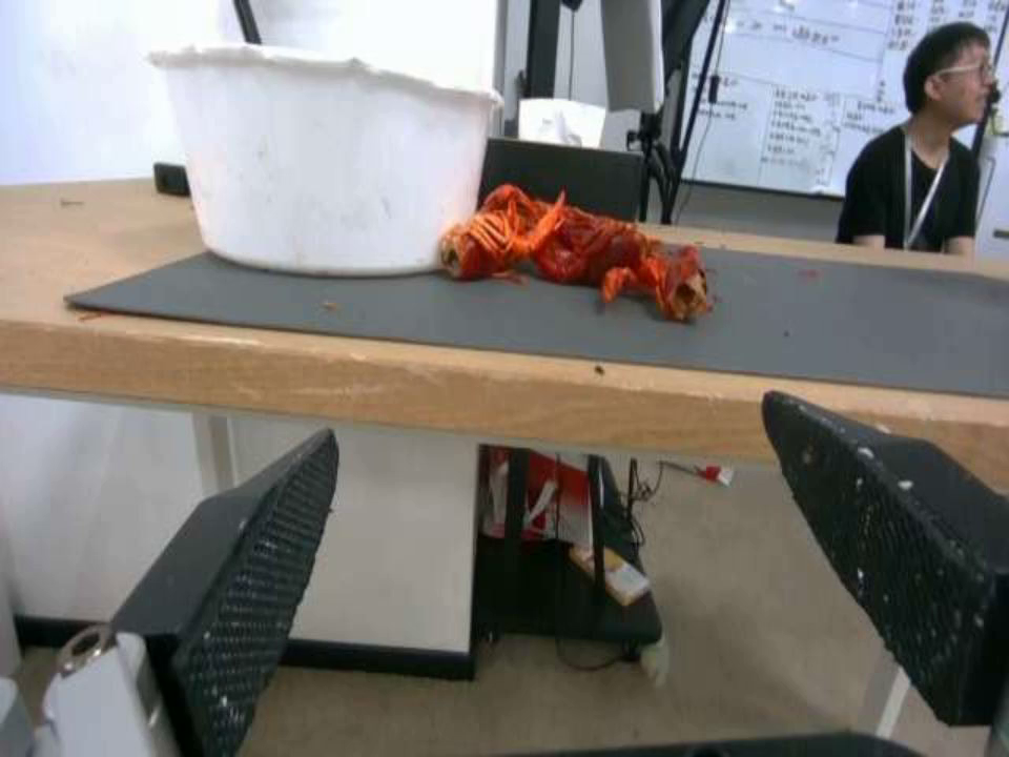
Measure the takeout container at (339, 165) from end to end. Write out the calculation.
Physical size ≈ 18.2 cm
Endpoints: (183, 146), (478, 182)
Apparent size = √((478 - 183)² + (182 - 146)²) = 297 px
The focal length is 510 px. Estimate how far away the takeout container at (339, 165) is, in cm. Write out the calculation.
Distance from the camera = focal length · physical size / apparent size = 510 · 18.2 / 297 = 31.3 cm
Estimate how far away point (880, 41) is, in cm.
235.5
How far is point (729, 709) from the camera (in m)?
1.10
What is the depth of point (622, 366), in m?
0.23
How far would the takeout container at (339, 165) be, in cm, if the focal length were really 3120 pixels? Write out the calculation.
Distance from the camera = focal length · physical size / apparent size = 3120 · 18.2 / 297 = 191.2 cm
